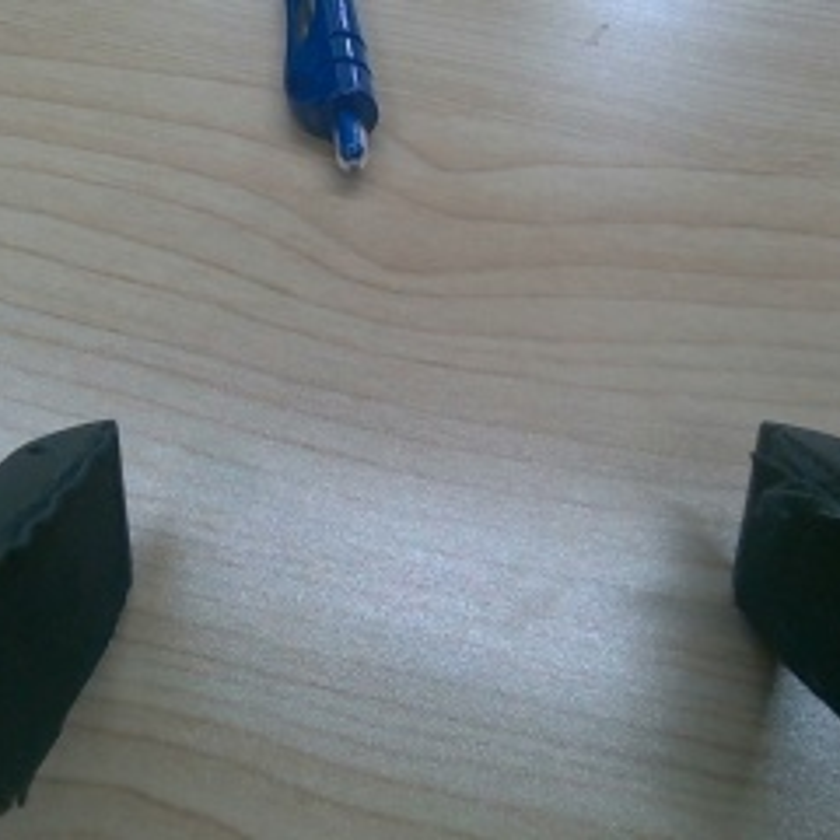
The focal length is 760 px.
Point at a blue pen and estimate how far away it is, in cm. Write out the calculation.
Location: (327, 75)
Opposite edges: (289, 91), (369, 77)
Size in pixels = √((369 - 289)² + (91 - 77)²) = 81 px
Physical size ≈ 1.5 cm
Depth = focal length × physical size / size in pixels = 760 × 1.5 / 81 = 14.1 cm
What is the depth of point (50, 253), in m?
0.13
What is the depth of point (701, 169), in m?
0.14
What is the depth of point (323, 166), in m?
0.14
